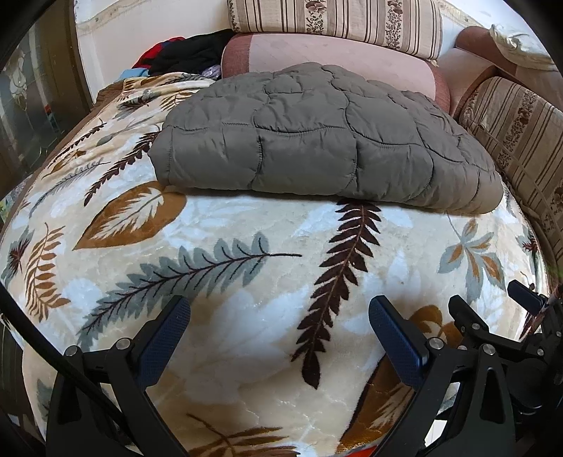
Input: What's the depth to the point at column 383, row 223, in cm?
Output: The camera is 24.2 centimetres from the point at column 383, row 223.
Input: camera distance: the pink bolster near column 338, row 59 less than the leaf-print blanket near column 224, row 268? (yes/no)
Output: No.
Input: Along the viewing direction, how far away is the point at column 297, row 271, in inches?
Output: I'd estimate 7.7 inches.
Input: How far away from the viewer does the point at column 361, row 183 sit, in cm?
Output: It's roughly 21.5 centimetres from the lens.
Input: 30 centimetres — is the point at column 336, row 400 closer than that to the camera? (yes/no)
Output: Yes.
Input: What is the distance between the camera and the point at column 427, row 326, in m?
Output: It's about 0.163 metres away.
